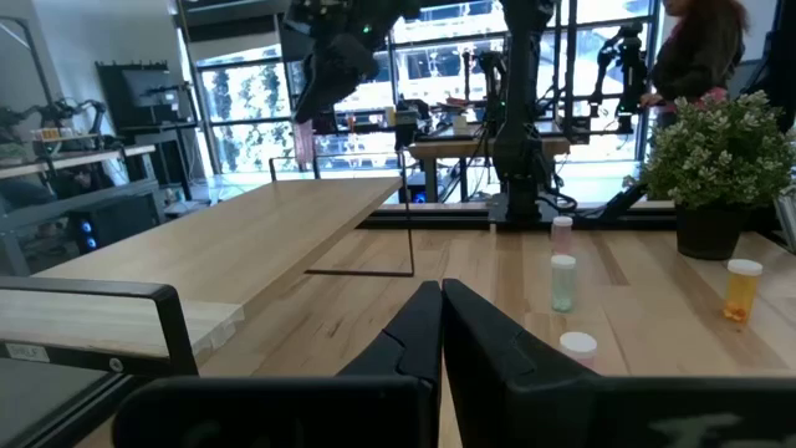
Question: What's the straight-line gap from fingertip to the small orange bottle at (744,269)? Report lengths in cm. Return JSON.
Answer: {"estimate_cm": 45}

